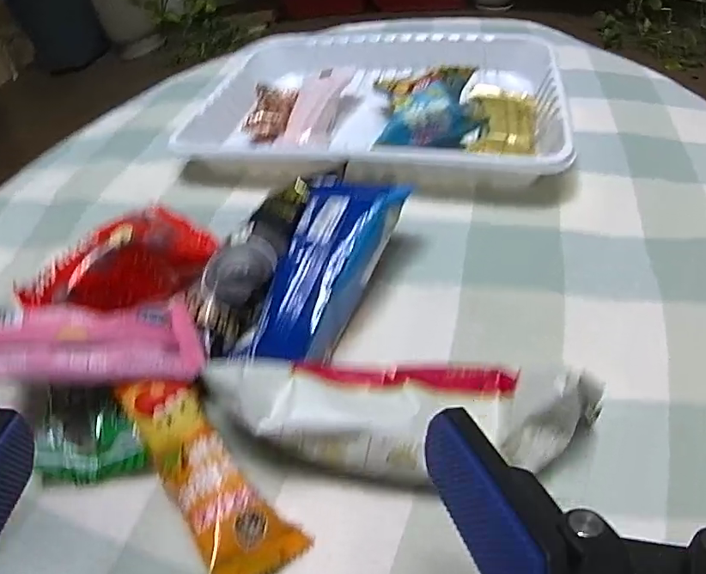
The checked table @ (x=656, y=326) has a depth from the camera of 22.2 cm.
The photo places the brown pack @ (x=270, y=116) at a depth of 38.3 cm.
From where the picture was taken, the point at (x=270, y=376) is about 18.8 cm away.
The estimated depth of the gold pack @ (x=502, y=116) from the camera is 32.6 cm.
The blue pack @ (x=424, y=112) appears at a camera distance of 31.3 cm.
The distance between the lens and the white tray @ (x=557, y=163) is 27.1 cm.
